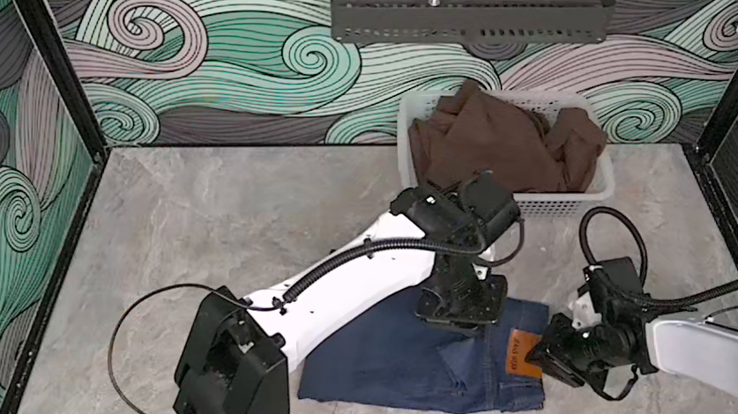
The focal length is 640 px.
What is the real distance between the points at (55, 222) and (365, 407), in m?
0.653
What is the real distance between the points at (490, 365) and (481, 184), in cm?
34.6
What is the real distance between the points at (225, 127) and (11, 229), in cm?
42.0
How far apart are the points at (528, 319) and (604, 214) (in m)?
0.197
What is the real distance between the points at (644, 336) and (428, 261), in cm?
26.9
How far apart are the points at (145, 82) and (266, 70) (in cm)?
22.6
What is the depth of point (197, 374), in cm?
54.7
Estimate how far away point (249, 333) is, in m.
0.549
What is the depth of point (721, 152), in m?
1.274
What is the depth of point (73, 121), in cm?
120.1
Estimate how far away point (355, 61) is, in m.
1.154
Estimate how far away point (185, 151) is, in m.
1.257
